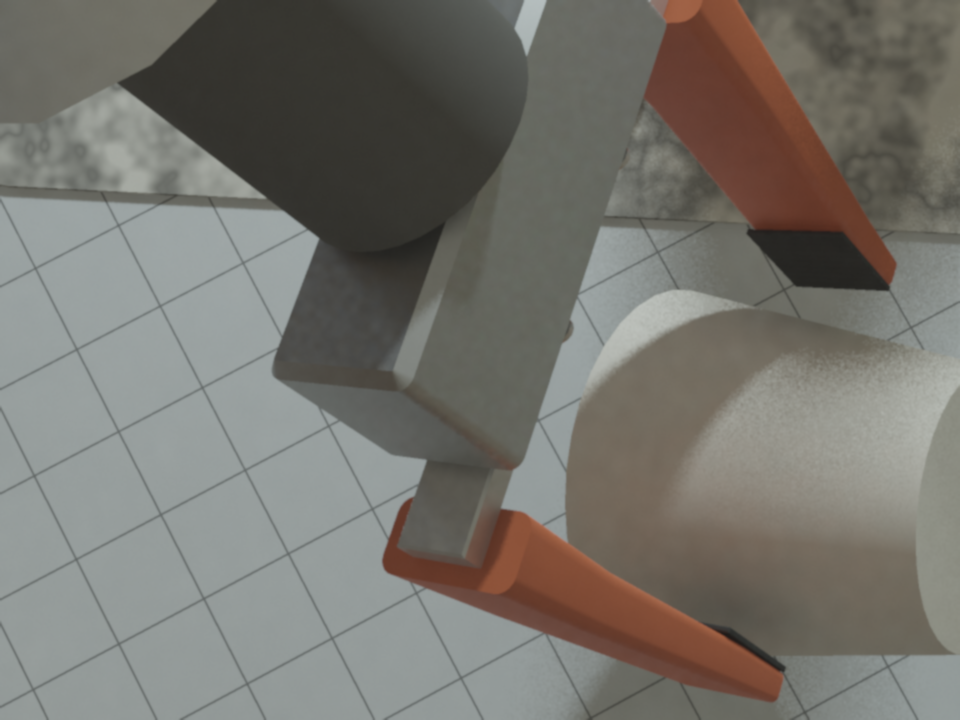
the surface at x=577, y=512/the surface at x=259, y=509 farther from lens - the surface at x=259, y=509
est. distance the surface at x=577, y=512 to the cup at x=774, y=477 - 0.047 m
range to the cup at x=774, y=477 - 0.387 m
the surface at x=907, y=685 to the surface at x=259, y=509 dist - 0.179 m
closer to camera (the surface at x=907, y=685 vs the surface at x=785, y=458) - the surface at x=785, y=458
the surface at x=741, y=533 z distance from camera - 0.391 m
